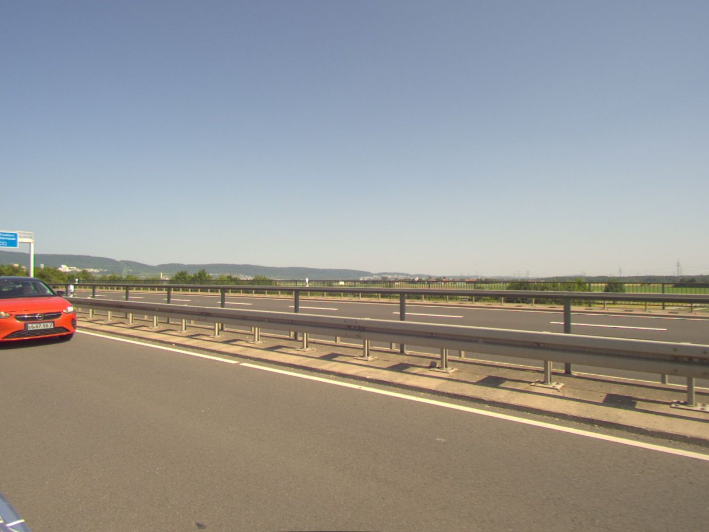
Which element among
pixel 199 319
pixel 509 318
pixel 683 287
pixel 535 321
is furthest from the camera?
pixel 683 287

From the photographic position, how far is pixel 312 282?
28.5 metres

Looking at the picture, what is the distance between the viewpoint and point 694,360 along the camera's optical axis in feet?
14.1

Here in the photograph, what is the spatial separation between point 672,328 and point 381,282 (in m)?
14.3

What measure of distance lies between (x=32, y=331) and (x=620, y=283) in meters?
20.3

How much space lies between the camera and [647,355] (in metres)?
4.51

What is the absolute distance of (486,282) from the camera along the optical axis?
21.7 metres

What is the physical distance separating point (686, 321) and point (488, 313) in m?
6.20

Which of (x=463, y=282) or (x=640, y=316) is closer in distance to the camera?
(x=640, y=316)

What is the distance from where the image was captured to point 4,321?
9.98 m

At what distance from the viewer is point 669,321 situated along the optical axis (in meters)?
14.6

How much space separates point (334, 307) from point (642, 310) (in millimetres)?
12799

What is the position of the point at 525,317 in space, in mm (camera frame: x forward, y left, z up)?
(16432, -6178, -1811)

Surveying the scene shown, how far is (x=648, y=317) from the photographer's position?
626 inches

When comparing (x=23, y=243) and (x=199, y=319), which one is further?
(x=23, y=243)

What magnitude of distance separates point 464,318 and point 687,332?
252 inches

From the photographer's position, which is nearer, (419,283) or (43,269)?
(419,283)

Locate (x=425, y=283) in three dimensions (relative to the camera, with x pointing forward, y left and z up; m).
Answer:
(23.52, -3.69, -0.90)

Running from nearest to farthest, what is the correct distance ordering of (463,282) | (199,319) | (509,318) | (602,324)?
(199,319) → (602,324) → (509,318) → (463,282)

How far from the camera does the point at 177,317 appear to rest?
959 centimetres

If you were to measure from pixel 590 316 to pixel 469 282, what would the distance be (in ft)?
21.2

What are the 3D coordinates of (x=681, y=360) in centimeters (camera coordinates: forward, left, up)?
(440, -310, -88)

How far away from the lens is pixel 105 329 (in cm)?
1121
